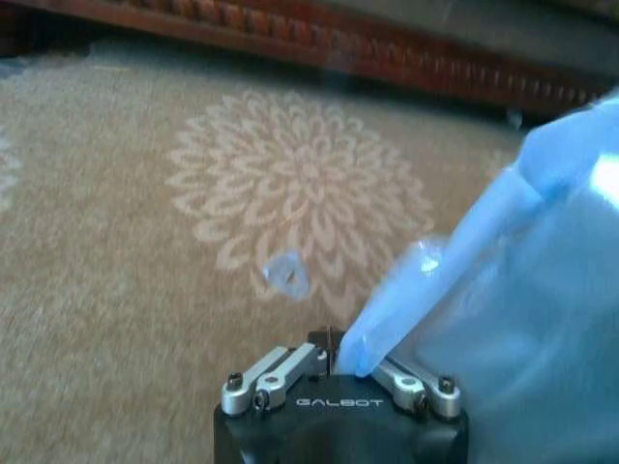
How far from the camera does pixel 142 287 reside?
341 mm

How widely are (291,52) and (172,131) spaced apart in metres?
0.236

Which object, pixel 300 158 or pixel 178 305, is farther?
pixel 300 158

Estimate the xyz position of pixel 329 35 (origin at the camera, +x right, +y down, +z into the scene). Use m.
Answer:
(0.028, -0.272, 0.573)

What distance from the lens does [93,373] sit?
281 mm

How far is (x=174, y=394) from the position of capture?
11.29 inches

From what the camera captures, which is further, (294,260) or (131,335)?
(294,260)

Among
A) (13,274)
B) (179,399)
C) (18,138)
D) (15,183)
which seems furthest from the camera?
(18,138)

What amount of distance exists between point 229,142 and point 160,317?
0.891 ft

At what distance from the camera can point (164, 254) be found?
1.221 ft

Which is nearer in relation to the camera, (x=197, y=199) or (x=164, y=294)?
(x=164, y=294)

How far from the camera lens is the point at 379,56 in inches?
24.04

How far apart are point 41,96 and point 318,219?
0.452 m

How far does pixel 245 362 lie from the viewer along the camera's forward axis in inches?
12.59

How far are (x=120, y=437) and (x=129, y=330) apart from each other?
8.0 cm

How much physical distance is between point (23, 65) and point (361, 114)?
0.615 m

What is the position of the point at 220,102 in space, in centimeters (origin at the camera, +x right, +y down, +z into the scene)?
(-17.7, -18.6, 59.4)

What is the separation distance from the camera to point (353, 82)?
31.44 inches

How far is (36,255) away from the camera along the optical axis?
13.15 inches

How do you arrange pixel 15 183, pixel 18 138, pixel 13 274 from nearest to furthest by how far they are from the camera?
1. pixel 13 274
2. pixel 15 183
3. pixel 18 138

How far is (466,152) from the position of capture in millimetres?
729

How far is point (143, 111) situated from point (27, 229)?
0.232 m

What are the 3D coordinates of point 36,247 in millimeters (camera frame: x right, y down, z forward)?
(-301, 11, 339)
